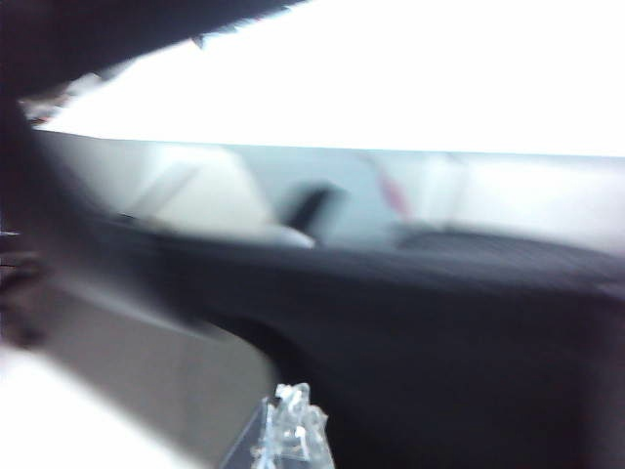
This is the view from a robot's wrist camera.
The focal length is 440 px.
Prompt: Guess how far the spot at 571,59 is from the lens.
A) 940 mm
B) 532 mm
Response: B

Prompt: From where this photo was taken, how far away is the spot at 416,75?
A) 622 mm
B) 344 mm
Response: A

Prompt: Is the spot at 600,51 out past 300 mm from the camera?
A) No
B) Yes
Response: B

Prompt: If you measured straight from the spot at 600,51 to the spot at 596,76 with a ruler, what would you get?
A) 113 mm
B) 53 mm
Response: B

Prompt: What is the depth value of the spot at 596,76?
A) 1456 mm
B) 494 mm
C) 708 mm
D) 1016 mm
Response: B

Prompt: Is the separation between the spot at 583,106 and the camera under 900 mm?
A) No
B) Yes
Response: B

